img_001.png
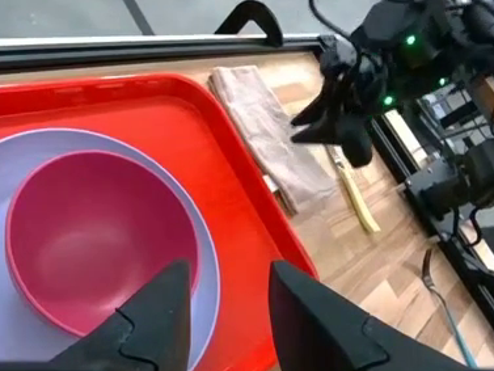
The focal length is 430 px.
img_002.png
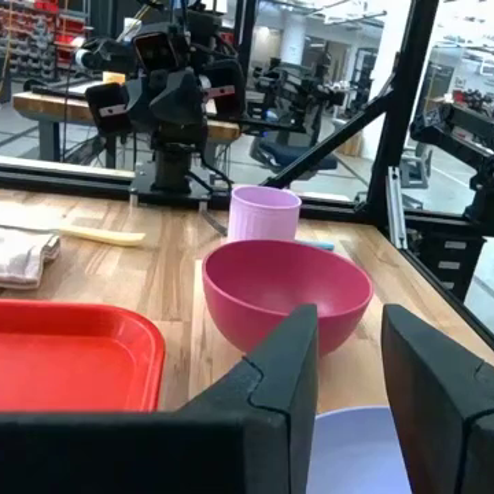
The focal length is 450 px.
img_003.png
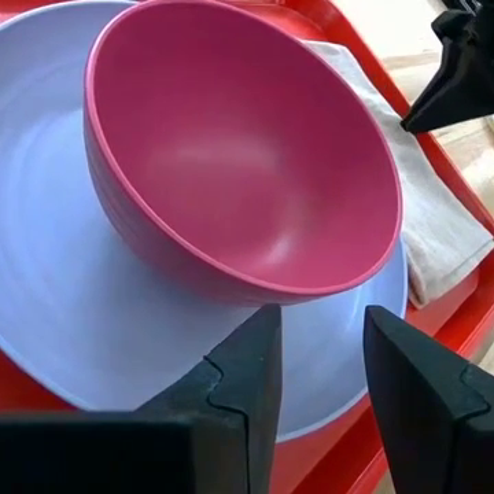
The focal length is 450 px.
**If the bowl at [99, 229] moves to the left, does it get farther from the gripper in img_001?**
yes

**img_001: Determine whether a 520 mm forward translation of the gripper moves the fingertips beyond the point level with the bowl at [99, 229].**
yes

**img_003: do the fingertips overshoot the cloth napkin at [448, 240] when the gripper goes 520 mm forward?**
yes

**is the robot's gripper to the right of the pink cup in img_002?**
yes

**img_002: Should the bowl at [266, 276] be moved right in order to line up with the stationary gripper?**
yes

